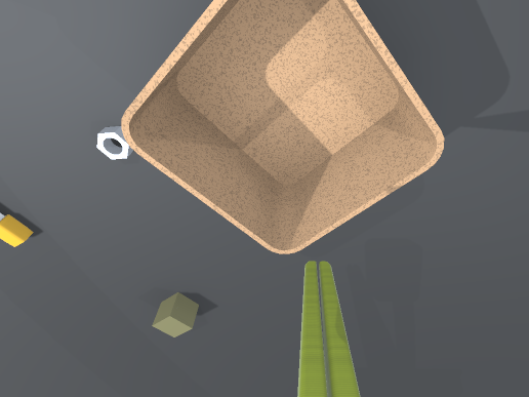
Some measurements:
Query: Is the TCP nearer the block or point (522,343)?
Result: the block
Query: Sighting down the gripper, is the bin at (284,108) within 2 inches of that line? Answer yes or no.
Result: yes
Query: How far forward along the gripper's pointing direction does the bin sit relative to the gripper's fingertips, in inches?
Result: 4.6 inches
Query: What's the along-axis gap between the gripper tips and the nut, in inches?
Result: 4.5 inches
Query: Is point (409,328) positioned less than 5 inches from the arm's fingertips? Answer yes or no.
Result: no
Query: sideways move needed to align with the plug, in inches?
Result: 9.5 inches to the left
